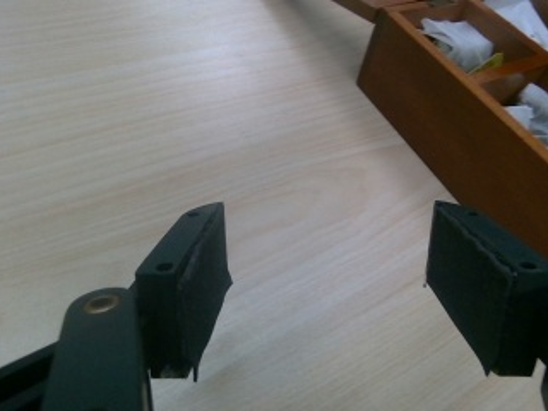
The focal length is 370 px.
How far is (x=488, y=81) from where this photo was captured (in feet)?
0.548

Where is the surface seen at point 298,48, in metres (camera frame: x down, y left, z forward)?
(-0.106, -0.017, 0.251)

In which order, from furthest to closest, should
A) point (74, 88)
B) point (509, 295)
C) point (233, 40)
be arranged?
point (233, 40)
point (74, 88)
point (509, 295)

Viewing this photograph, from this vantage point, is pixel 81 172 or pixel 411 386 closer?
pixel 411 386

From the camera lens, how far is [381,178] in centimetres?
19.5

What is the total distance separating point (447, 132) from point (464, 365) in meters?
0.108

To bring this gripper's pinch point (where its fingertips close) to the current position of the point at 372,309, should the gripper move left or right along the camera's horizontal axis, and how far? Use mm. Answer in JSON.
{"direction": "right", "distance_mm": 26}

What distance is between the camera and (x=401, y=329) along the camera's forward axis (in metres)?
0.152

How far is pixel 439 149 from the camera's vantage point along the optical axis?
190 millimetres

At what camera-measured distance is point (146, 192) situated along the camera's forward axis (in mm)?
176

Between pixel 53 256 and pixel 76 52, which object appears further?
pixel 76 52

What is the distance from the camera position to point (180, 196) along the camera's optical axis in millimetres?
177

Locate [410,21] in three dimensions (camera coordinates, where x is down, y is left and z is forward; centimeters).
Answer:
(-10.1, -7.5, 19.9)

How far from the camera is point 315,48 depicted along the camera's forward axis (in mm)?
253

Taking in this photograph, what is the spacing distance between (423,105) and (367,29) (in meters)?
0.116

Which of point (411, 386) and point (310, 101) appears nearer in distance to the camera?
point (411, 386)

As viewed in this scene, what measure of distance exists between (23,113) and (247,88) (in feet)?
0.385

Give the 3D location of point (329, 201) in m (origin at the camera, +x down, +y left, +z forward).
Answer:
(-0.002, -0.028, 0.184)

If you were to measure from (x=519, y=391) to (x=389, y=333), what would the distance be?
2.19 inches

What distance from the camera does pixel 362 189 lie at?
0.624 ft

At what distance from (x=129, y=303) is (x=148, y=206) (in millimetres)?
112

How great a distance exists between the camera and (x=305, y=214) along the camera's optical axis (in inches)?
7.03

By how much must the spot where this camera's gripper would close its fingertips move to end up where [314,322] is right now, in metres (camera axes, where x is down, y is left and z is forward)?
(0.040, -0.001, 0.038)

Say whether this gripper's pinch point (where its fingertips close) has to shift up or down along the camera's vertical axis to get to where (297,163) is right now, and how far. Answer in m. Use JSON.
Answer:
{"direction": "up", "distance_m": 0.030}

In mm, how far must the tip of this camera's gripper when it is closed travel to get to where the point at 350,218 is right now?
70

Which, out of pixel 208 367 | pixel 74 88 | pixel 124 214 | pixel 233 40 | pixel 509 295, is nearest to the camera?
pixel 509 295

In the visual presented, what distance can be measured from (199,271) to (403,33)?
17.0 centimetres
